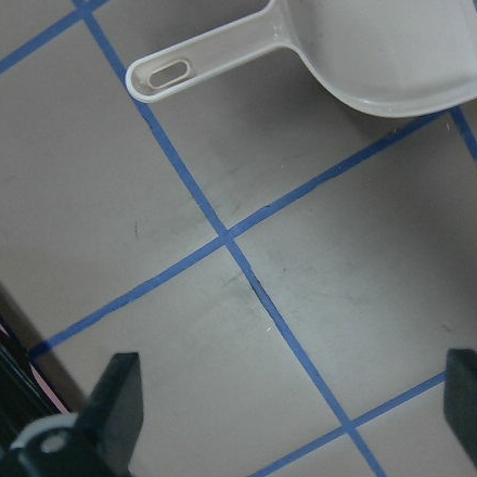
Is the dustpan handle beyond where the jaws end up after a 6.9 inches advance along their pointing direction? Write 1 for yes and 0 for no.
1
Tell me the sideways distance I'd have to cover to line up with the dustpan handle. Tell me briefly.
2.0 inches left.
